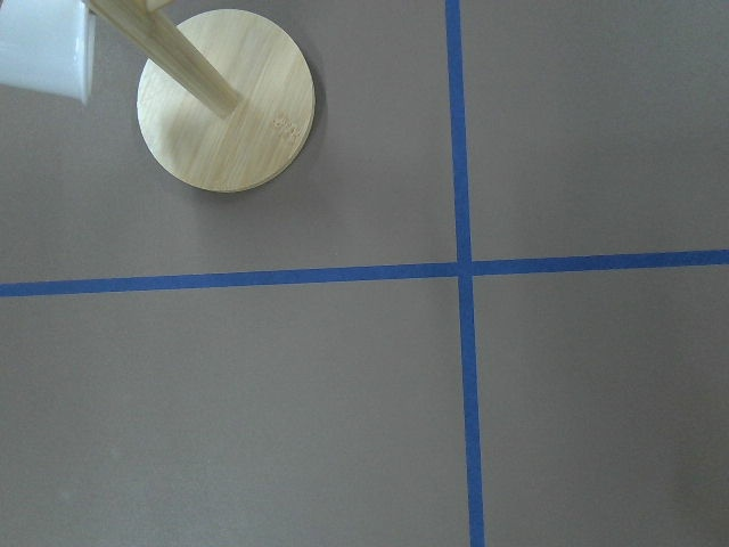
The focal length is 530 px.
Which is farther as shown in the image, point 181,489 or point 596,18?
point 181,489

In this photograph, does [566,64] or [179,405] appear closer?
[566,64]

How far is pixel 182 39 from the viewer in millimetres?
280

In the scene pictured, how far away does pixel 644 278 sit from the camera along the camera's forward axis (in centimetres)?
36.0

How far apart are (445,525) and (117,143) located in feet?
1.20

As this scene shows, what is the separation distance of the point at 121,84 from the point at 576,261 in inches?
13.86

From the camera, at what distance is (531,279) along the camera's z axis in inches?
14.41

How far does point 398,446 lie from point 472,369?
7.5 cm

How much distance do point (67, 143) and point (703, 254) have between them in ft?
1.51

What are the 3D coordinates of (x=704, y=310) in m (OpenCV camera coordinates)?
(0.229, 0.023, 0.356)

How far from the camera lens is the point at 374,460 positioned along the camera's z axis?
1.233ft

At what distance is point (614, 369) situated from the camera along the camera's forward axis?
361 millimetres

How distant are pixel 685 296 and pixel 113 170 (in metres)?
0.41

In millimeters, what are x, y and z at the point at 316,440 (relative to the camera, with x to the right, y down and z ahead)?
(-35, 117, 379)

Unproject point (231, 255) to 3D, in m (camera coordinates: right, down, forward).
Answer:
(-0.097, -0.015, 0.384)

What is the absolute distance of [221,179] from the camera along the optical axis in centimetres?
37.2

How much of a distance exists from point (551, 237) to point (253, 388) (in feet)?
0.77

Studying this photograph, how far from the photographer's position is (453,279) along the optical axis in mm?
371

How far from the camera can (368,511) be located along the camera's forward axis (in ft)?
1.23

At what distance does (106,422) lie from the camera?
39.3 centimetres
